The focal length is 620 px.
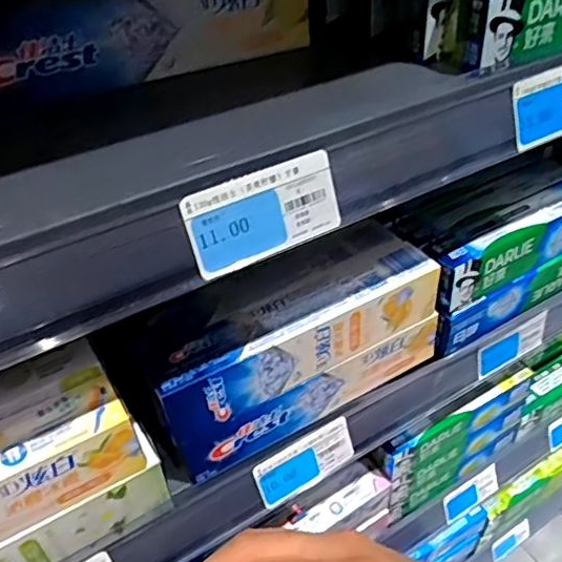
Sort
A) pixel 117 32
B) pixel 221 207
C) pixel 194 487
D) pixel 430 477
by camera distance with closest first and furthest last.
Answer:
pixel 221 207 < pixel 117 32 < pixel 194 487 < pixel 430 477

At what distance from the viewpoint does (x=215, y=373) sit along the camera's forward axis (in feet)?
1.231

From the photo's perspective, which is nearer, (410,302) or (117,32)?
(117,32)

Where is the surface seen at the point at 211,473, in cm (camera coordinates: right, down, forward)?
(-4.7, 13.2, 42.1)

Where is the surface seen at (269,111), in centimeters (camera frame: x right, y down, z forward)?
(-0.6, -10.0, 37.2)

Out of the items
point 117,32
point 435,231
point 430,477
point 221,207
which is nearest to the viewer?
point 221,207

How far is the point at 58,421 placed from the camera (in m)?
0.343

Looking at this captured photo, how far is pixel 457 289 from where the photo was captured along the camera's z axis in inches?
18.11

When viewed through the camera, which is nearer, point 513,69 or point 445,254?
point 513,69

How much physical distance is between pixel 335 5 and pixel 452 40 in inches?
3.83

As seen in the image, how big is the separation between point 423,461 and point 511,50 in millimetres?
395

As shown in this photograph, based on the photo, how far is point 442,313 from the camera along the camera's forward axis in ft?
1.555

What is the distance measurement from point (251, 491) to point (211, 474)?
0.036m

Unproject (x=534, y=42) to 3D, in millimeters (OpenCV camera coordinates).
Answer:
(152, -143, 371)

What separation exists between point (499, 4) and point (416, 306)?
0.670ft

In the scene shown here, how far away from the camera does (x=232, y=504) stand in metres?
0.444

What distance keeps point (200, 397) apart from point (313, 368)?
3.34 inches

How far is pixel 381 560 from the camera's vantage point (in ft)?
0.959

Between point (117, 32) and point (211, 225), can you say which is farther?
point (117, 32)

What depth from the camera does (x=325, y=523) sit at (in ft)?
1.827

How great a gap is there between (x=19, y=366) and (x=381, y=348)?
24.4 centimetres

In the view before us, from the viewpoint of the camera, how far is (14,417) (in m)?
0.345

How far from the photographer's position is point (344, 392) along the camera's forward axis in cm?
46.2
